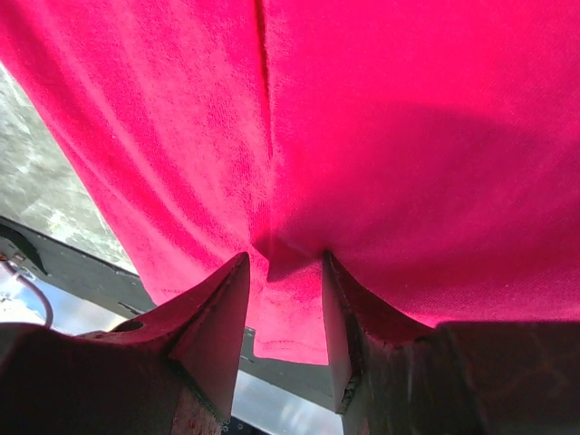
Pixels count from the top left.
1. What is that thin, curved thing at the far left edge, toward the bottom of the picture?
A thin cable or cord
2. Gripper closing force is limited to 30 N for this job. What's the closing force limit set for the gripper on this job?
The closing force is limited to 30 N.
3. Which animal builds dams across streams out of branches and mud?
Beavers build dams out of branches and mud.
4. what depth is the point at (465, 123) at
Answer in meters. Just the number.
0.092
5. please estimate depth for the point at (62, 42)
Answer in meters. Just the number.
0.112
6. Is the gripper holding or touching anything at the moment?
Its finger tips appear to be at or just above the bright pinkish-red fabric, but I can't tell whether they're gripping it.
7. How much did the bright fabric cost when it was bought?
Can't tell from the photo
